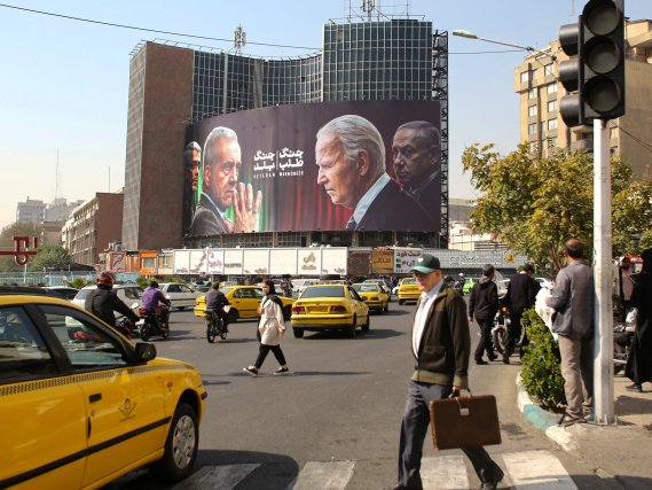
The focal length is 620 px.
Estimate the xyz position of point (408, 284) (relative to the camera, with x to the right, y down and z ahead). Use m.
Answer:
(4.76, 2.24, 35.88)

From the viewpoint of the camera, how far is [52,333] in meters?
3.95

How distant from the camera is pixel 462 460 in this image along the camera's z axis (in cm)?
550

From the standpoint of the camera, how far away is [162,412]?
189 inches

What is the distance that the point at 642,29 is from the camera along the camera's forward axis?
258 ft

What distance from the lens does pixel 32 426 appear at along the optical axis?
3421 mm

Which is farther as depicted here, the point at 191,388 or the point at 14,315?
the point at 191,388

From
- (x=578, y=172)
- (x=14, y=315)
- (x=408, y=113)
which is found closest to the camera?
(x=14, y=315)

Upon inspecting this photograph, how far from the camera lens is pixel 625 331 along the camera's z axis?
340 inches

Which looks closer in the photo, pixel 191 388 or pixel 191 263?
pixel 191 388

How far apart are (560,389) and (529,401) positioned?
620mm

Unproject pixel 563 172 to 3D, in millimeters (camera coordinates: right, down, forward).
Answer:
(6530, -1987, 17114)

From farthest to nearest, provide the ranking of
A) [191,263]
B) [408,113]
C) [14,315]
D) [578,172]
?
1. [408,113]
2. [191,263]
3. [578,172]
4. [14,315]

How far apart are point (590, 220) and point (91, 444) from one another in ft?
50.5

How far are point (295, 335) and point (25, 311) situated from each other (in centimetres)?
1456

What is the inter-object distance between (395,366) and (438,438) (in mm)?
7757

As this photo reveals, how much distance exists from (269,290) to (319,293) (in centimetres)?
746

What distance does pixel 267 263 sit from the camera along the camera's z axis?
59.3 m

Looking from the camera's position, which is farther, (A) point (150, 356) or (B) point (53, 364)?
(A) point (150, 356)

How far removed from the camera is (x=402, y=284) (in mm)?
36003

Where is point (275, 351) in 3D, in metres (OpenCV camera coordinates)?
(-0.88, 1.85, 10.83)

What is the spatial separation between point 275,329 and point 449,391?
6632 mm

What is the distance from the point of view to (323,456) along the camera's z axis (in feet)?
19.1
